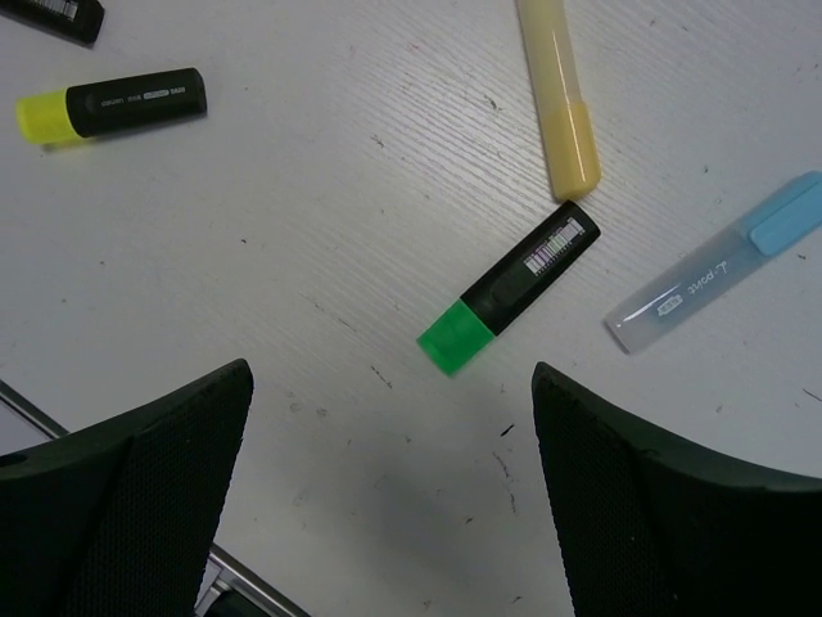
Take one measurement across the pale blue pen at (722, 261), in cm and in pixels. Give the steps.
True size: about 2.3 cm
Edges: (709, 242), (738, 282)
Size in the image = sqrt((738 - 709)^2 + (282 - 242)^2) = 49 px
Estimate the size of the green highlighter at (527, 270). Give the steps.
True size: about 10.4 cm
Edges: (432, 360), (586, 215)
Size in the image = sqrt((586 - 432)^2 + (360 - 215)^2) = 212 px
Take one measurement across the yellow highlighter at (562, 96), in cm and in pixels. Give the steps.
True size: about 2.1 cm
Edges: (535, 102), (579, 93)
Size in the image = sqrt((579 - 535)^2 + (102 - 93)^2) = 45 px
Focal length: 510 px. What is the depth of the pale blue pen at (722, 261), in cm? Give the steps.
Depth = focal length * true size / size in the image = 510 * 2.3 / 49 = 23.9 cm
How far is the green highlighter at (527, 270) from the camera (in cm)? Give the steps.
Depth = focal length * true size / size in the image = 510 * 10.4 / 212 = 25.0 cm
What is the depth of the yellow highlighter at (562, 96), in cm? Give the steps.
Depth = focal length * true size / size in the image = 510 * 2.1 / 45 = 23.8 cm
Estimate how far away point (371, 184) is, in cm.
26.8
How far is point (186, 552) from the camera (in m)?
0.11
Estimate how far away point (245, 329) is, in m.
0.28
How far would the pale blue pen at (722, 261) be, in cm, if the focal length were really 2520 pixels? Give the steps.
Depth = focal length * true size / size in the image = 2520 * 2.3 / 49 = 118.3 cm
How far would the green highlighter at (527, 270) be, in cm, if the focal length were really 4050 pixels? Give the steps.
Depth = focal length * true size / size in the image = 4050 * 10.4 / 212 = 198.7 cm
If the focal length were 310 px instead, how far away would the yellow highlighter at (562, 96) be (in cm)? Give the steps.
Depth = focal length * true size / size in the image = 310 * 2.1 / 45 = 14.5 cm
